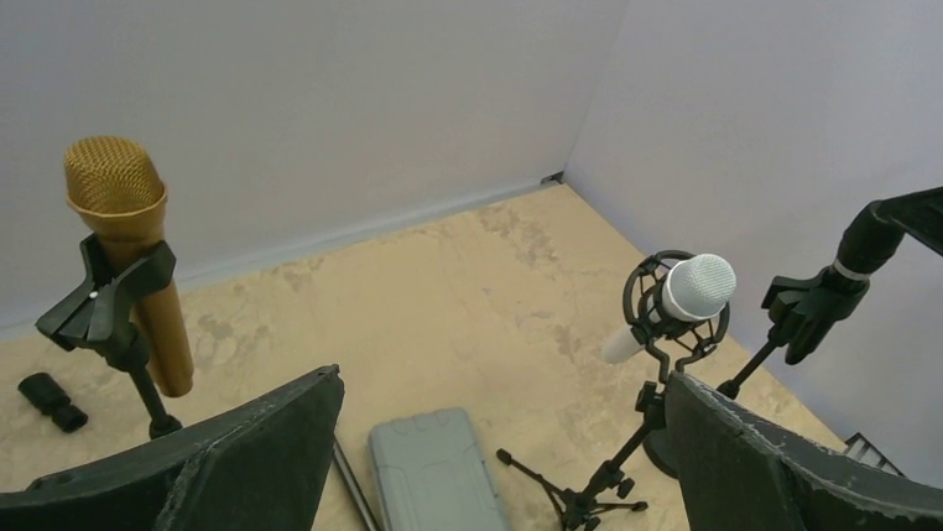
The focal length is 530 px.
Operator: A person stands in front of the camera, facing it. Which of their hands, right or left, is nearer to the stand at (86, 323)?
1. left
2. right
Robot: 2
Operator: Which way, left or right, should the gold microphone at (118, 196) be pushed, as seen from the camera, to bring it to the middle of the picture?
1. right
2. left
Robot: 1
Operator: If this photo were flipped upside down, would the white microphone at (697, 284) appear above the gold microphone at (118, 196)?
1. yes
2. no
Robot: 1
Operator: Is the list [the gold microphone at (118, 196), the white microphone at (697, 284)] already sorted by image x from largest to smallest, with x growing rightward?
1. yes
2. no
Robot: 2
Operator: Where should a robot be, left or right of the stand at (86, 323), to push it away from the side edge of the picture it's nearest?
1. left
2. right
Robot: 1
